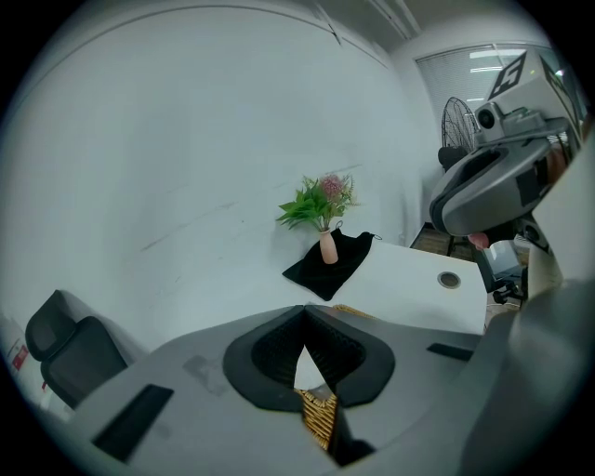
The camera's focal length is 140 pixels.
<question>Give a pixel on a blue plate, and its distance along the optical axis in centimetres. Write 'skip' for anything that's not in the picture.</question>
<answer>skip</answer>
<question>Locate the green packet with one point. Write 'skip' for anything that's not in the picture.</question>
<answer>skip</answer>
